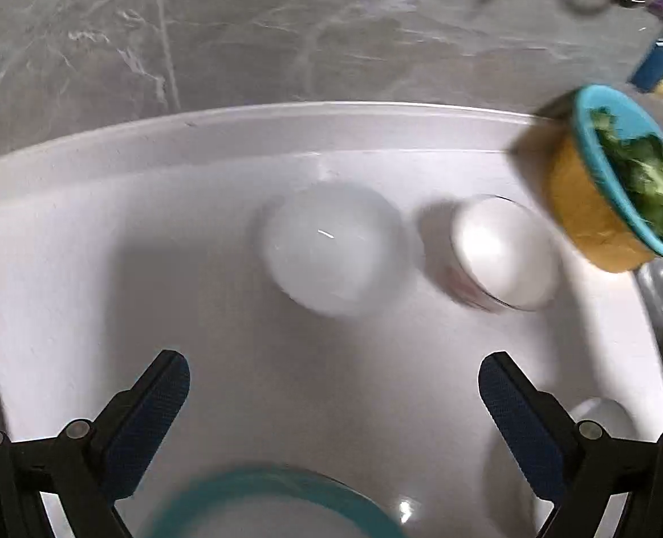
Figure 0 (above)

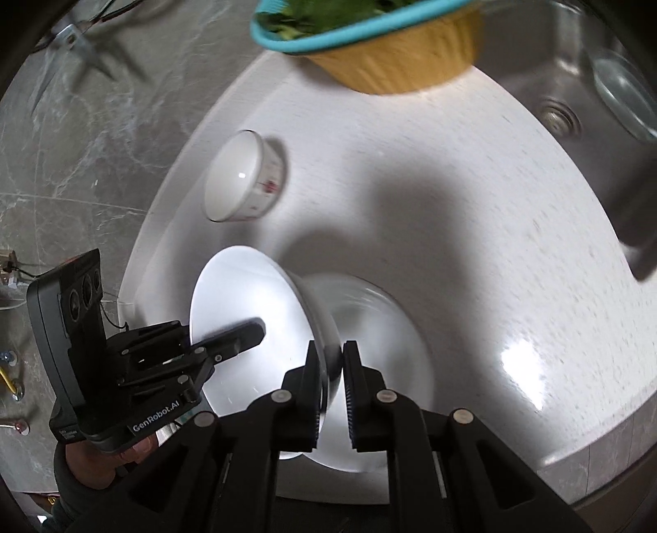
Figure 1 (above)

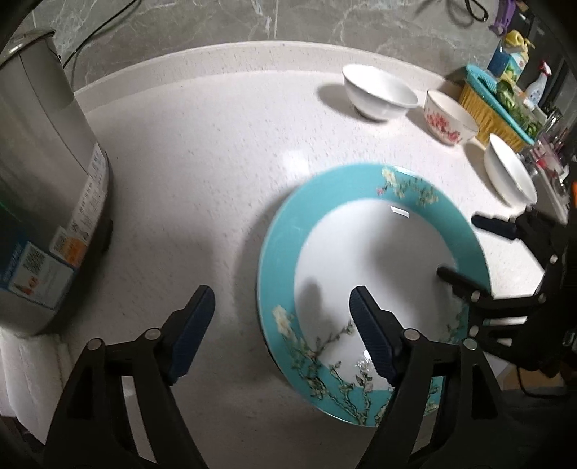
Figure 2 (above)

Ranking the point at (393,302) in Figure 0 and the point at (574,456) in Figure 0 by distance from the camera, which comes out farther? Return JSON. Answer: {"answer": "point at (393,302) in Figure 0"}
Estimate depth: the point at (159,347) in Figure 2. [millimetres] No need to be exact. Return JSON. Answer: {"answer_mm": 64}
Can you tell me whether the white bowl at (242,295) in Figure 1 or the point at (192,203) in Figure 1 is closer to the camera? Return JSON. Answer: {"answer": "white bowl at (242,295) in Figure 1"}
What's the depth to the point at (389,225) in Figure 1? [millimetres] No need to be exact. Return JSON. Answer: {"answer_mm": 213}
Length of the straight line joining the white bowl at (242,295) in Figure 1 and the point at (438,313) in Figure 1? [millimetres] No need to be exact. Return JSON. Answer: {"answer_mm": 148}
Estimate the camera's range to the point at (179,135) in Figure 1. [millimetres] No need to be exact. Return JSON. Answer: {"answer_mm": 348}
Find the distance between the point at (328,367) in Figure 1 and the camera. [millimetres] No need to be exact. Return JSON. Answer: {"answer_mm": 100}
